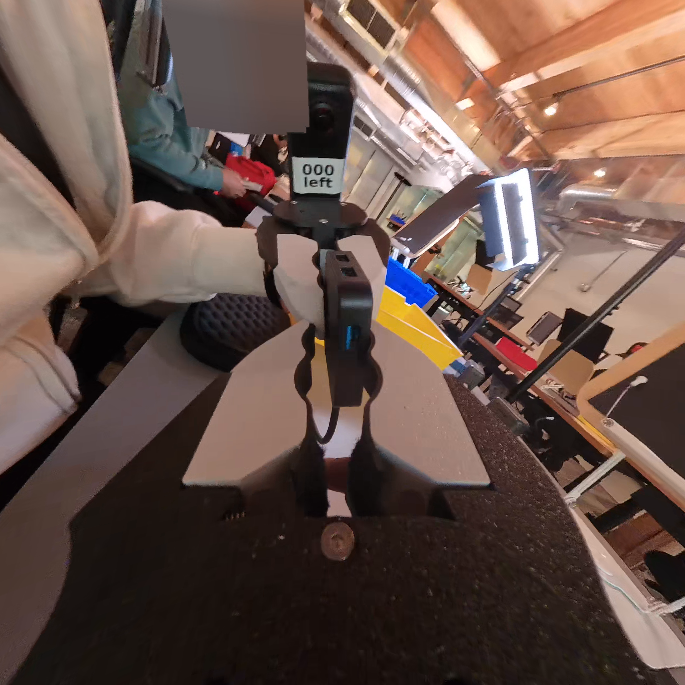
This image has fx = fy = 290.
[request] distance camera pixel (640, 440)
(a) 20.2 cm
(b) 10.5 cm
(c) 5.4 cm
(d) 39.0 cm
[reply] (d)
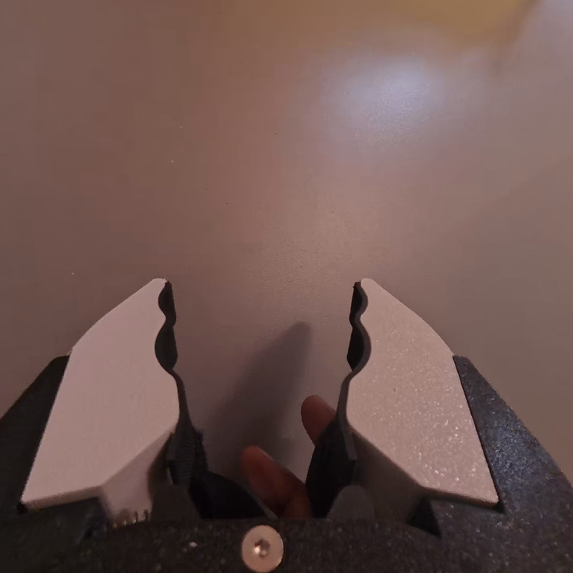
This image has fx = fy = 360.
[request] distance camera pixel (370, 424)
(a) 14.7 cm
(b) 7.3 cm
[reply] (b)
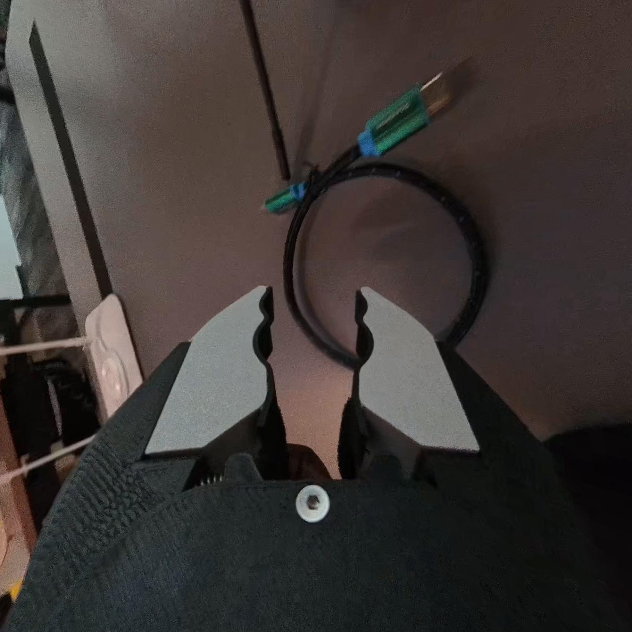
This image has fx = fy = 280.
[request] distance camera pixel (385, 451)
(a) 20.8 cm
(b) 4.0 cm
(c) 6.9 cm
(d) 12.0 cm
[reply] (c)
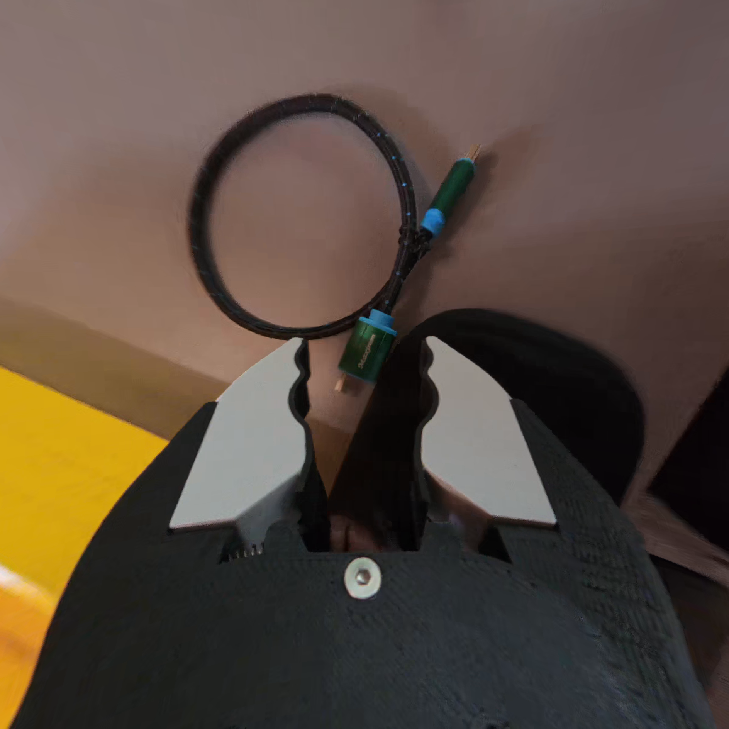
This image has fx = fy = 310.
[request] distance camera pixel (165, 74)
(a) 17.7 cm
(b) 11.3 cm
(c) 7.2 cm
[reply] (a)
